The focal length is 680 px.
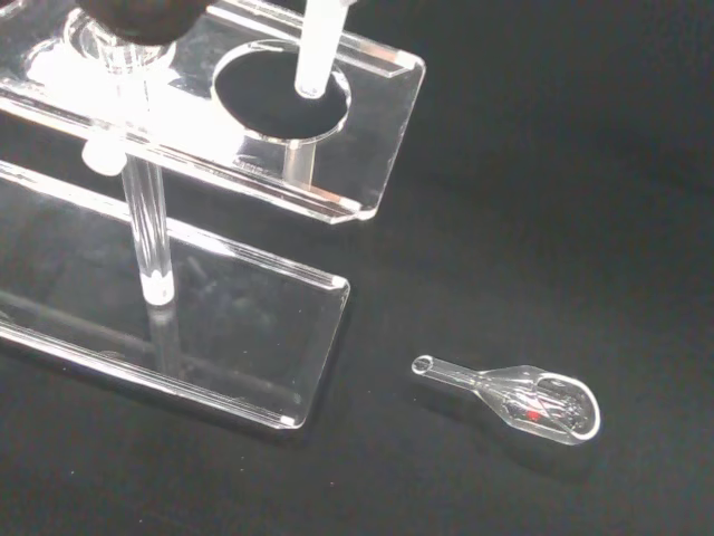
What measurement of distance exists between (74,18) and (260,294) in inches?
7.78

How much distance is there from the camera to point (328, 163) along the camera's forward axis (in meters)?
0.220

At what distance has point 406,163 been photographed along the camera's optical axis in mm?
473

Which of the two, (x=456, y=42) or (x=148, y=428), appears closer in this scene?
(x=148, y=428)

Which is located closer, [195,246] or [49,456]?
[49,456]

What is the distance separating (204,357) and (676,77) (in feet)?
1.474

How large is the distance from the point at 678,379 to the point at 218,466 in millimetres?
281

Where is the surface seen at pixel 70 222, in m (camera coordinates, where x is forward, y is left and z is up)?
(0.400, 0.168, 0.027)

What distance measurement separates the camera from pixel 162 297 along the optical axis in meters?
0.378

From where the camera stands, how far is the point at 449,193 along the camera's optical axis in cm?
46.5

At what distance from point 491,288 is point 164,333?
0.200 meters

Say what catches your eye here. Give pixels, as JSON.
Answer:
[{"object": "small glass spoon", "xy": [524, 398]}]

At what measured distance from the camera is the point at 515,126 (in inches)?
20.04

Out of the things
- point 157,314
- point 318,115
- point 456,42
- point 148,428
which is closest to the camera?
point 318,115

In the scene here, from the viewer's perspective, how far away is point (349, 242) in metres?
0.430

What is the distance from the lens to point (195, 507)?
0.336m

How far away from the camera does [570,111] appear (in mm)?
528

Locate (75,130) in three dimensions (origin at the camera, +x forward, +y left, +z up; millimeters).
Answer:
(220, 91, 44)
